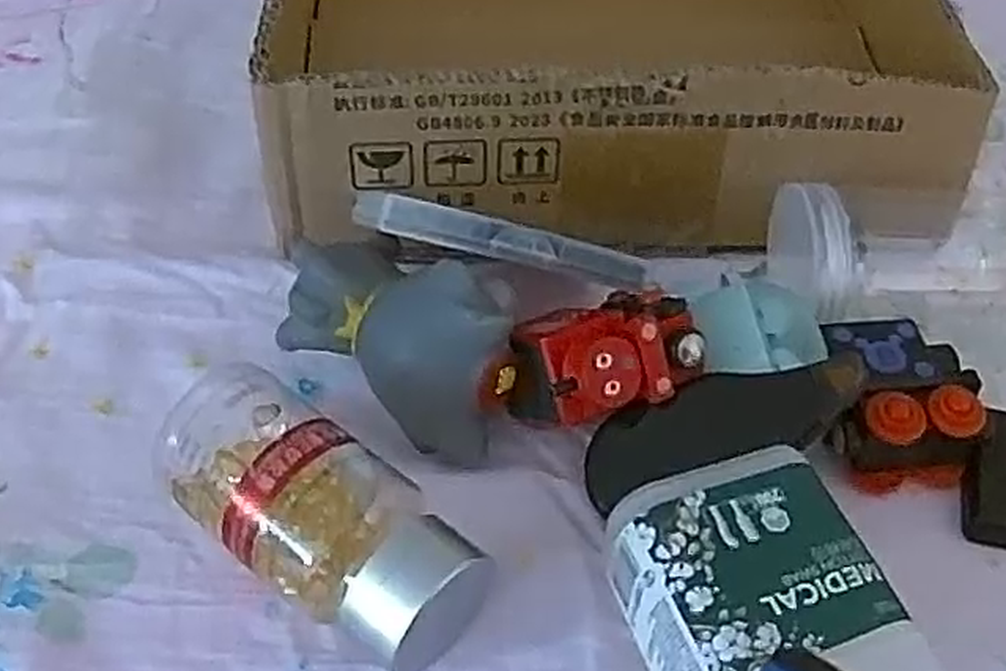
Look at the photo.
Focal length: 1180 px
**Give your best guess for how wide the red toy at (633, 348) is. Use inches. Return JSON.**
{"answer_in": 1.2}

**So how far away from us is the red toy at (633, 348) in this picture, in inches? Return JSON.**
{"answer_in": 12.9}

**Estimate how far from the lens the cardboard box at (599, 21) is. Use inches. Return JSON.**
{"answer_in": 19.5}

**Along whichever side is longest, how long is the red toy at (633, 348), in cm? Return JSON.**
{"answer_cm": 5.8}

